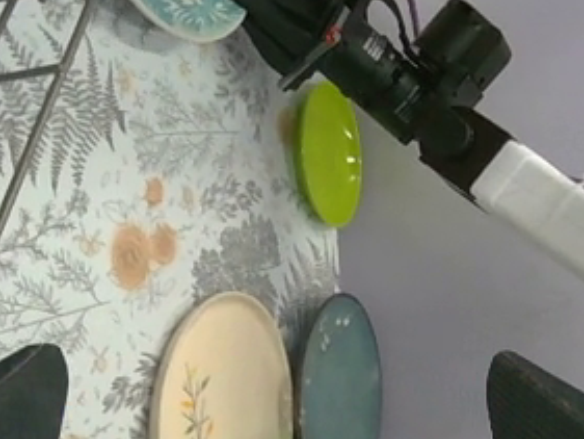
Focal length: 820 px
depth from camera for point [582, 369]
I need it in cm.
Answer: Approximately 83.1 centimeters.
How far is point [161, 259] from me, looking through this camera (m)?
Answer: Approximately 0.589 meters.
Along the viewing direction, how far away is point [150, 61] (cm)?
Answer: Approximately 59.2 centimeters.
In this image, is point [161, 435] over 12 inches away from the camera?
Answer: Yes.
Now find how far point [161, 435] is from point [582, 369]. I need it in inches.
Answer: Approximately 18.7 inches.
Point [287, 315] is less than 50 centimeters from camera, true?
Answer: No.
